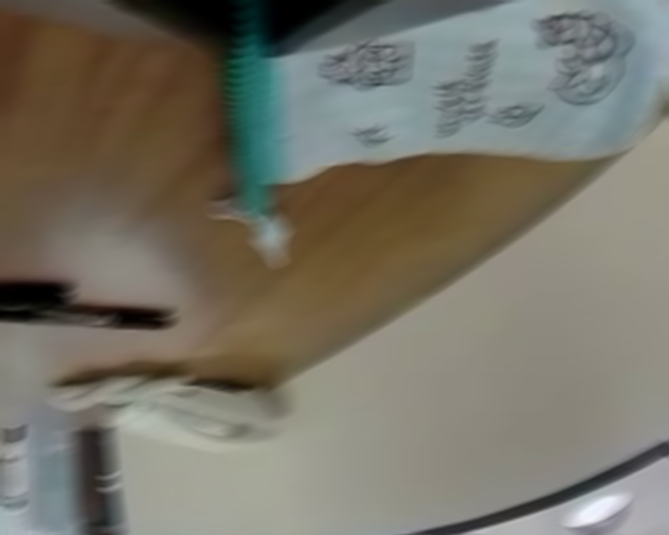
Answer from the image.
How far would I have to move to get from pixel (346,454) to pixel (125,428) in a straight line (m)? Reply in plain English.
approx 0.321 meters
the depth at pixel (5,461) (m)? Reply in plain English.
2.929 meters.
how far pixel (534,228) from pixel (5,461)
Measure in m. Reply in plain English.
Somewhere around 5.438 meters.
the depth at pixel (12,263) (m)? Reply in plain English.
0.160 meters or so.
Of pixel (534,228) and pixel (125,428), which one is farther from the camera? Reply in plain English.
Pixel (125,428) is the more distant one.
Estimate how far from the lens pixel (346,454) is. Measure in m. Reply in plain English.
Around 0.470 meters.
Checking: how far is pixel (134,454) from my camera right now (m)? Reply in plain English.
It's about 0.820 meters away.
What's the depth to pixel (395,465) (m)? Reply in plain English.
Looks like 0.428 meters.
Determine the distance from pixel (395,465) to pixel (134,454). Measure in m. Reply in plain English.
~0.770 meters
